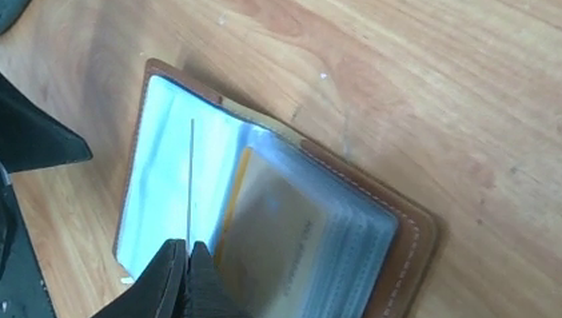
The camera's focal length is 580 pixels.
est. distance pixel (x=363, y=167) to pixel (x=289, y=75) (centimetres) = 5
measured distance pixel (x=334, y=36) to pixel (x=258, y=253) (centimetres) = 7
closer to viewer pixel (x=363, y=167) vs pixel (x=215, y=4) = pixel (x=363, y=167)
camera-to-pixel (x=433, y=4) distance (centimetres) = 16
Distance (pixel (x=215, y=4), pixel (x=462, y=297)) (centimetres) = 16
